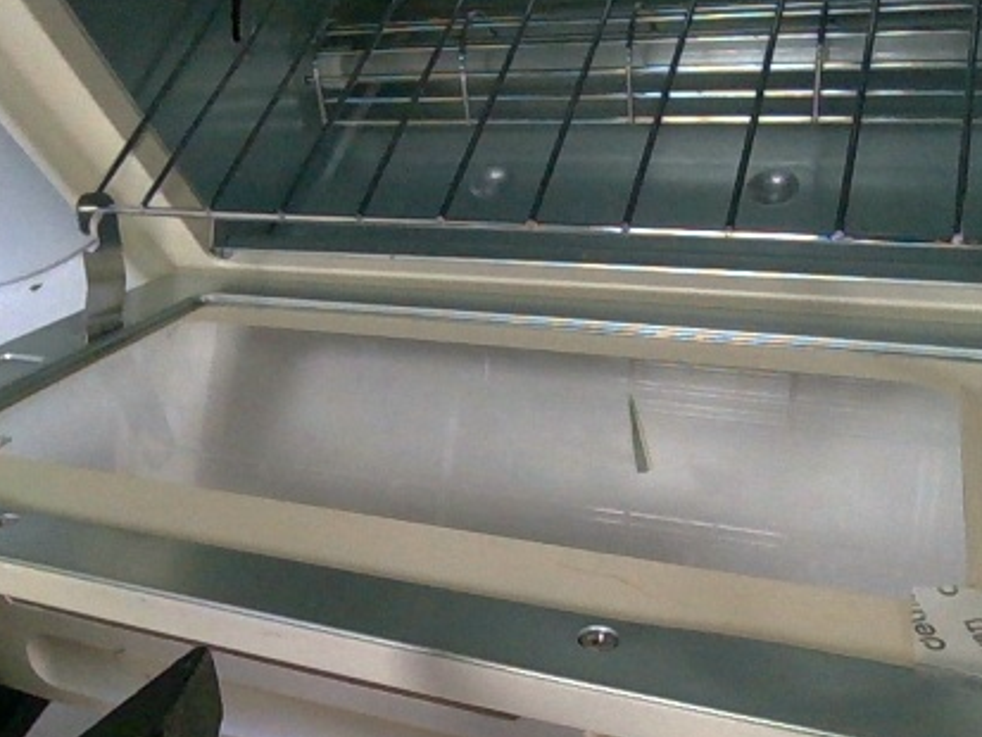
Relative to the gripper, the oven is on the right.
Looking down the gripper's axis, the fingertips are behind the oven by 17.5 centimeters.
